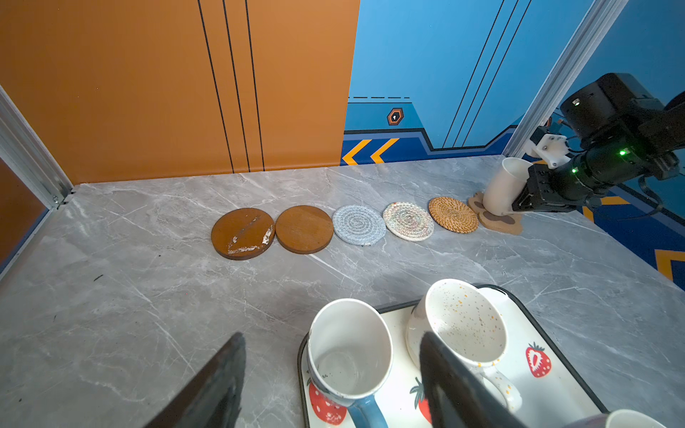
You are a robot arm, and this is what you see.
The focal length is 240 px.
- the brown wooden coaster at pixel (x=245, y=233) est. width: 108 mm
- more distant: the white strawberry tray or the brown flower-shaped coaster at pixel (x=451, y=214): the brown flower-shaped coaster
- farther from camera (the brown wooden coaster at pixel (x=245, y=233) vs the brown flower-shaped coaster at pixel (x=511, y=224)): the brown flower-shaped coaster
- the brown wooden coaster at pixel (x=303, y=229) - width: 107 mm
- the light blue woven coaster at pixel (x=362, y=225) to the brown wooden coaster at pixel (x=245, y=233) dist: 221 mm
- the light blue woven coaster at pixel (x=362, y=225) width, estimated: 107 mm
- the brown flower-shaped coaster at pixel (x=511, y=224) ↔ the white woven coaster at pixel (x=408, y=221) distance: 236 mm
